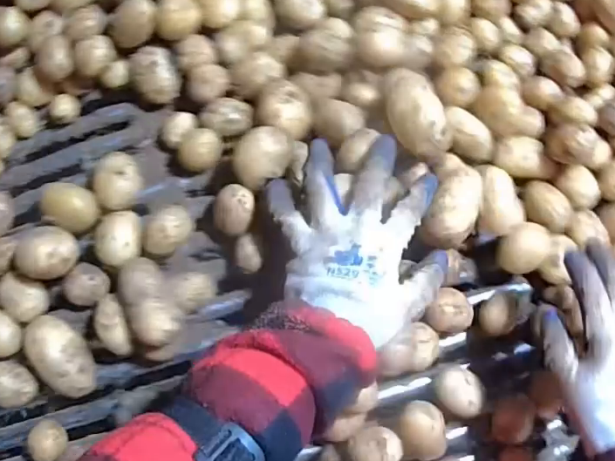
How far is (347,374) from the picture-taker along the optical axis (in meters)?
0.346

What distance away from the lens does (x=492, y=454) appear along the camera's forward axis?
484 mm

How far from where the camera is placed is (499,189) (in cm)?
47.0

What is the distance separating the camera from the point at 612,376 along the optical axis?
0.345m

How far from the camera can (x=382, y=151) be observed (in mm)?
430

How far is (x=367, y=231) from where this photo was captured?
1.333ft

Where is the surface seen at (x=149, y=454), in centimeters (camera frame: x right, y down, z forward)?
(-9.2, 12.1, 27.4)

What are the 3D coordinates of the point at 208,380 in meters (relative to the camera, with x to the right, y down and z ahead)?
(-0.063, 0.091, 0.320)

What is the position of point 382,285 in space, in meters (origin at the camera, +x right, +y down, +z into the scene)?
(0.055, 0.040, 0.392)

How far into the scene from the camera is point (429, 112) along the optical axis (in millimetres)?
442

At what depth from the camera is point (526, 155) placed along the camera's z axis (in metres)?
0.510

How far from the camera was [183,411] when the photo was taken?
12.91 inches
